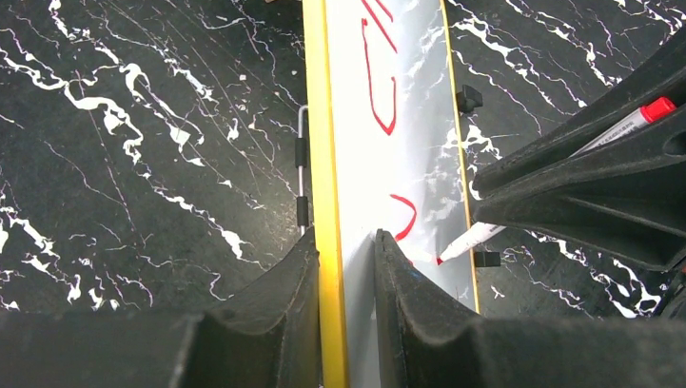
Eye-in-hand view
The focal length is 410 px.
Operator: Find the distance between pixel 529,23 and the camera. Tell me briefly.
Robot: Looks like 42.3cm.
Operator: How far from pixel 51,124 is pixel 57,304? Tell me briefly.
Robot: About 15.9cm.
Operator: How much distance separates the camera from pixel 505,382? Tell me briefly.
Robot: About 3.5cm from the camera.
